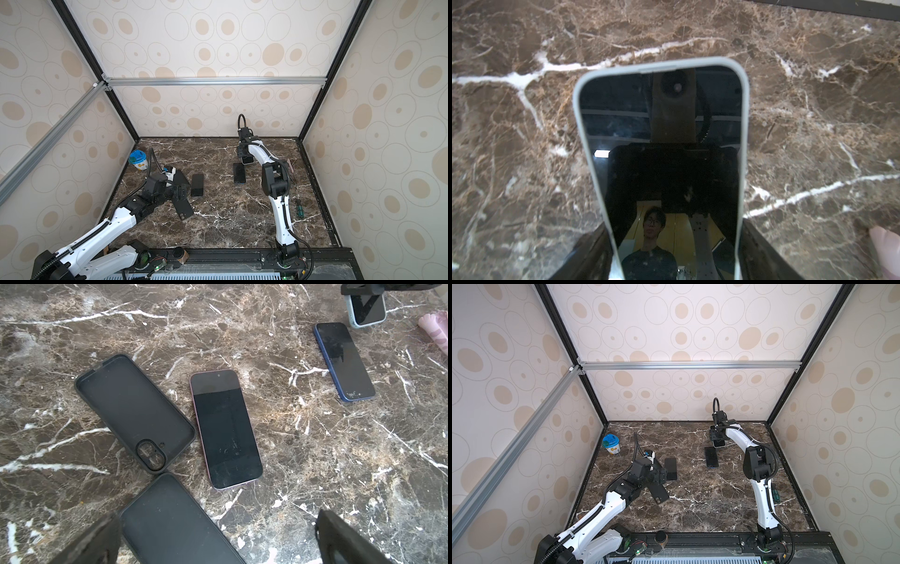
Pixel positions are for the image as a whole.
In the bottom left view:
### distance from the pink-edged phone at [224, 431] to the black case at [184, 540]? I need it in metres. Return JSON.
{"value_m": 0.124}

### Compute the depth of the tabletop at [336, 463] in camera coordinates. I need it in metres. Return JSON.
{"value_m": 0.293}

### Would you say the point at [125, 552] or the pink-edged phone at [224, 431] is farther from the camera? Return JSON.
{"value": "pink-edged phone at [224, 431]"}

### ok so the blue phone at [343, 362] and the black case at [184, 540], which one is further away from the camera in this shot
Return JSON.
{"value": "blue phone"}

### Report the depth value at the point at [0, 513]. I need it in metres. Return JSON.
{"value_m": 0.189}

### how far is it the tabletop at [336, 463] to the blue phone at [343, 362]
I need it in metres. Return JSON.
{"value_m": 0.172}

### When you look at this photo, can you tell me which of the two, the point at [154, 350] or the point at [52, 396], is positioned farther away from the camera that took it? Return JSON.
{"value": "point at [154, 350]"}

